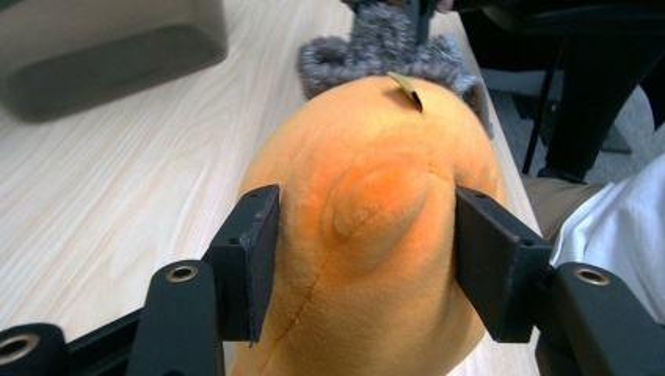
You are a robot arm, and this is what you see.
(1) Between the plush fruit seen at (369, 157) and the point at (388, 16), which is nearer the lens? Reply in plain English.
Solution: Of the point at (388, 16) and the plush fruit seen at (369, 157), the lower depth value goes to the plush fruit seen at (369, 157).
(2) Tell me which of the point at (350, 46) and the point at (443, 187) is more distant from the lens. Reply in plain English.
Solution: Measured from the camera, the farther of the point at (350, 46) and the point at (443, 187) is the point at (350, 46).
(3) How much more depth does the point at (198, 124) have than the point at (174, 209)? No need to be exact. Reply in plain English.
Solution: The front-to-back separation from the point at (174, 209) back to the point at (198, 124) is 6 centimetres.
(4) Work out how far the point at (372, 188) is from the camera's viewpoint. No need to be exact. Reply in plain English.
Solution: The z-distance from the camera to the point at (372, 188) is 8 centimetres.
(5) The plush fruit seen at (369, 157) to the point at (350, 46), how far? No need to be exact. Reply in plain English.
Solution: Between the plush fruit seen at (369, 157) and the point at (350, 46), the distance is 9 centimetres.
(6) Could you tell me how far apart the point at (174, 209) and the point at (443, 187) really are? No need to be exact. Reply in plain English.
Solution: The distance separating the point at (174, 209) and the point at (443, 187) is roughly 19 centimetres.
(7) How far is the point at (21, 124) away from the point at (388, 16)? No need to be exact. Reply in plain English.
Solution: Straight-line distance, the point at (21, 124) to the point at (388, 16): 31 centimetres.
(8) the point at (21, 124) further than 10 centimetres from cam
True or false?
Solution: true
